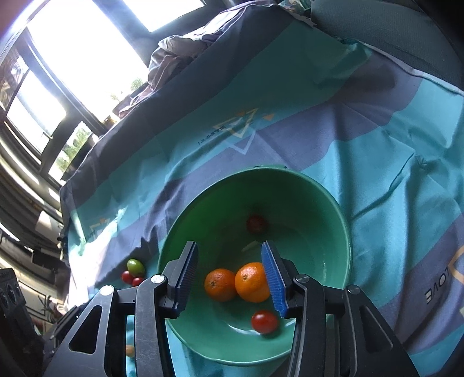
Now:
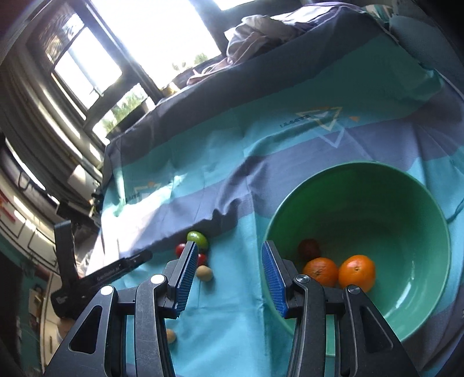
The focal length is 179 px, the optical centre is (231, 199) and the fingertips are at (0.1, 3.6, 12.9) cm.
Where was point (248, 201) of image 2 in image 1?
[163, 226]
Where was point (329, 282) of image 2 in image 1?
[225, 291]
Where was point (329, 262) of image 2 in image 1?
[225, 273]
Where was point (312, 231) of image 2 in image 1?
[217, 243]
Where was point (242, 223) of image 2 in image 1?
[160, 247]
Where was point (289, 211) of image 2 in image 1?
[185, 230]
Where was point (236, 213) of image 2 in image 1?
[157, 238]
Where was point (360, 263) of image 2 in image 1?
[249, 271]
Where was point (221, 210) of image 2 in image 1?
[146, 237]
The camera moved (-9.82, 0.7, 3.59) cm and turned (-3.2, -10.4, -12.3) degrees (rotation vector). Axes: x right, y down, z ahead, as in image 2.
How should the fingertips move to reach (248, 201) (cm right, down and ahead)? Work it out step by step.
Match in image 1: (163, 226)
Lens distortion: too large to triangulate
Depth: about 28.3 cm
Right of the camera: about 2.8 cm
Down from the camera: about 0.5 cm
Offset = (right, down, depth) - fingertips = (2.8, 0.5, 28.3) - (0.1, 3.6, 12.9) = (2.7, -3.1, 15.4) cm
Would the fingertips close on that exact spot? no
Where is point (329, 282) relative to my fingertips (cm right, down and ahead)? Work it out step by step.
Match in image 1: (225, 291)
Lens distortion: too large to triangulate
Depth: about 15.5 cm
Right of the camera: about 10.4 cm
Down from the camera: about 8.8 cm
Offset = (right, down, depth) - fingertips = (10.4, 8.8, 15.5) - (0.1, 3.6, 12.9) = (10.3, 5.2, 2.6) cm
Would the fingertips close on that exact spot? no
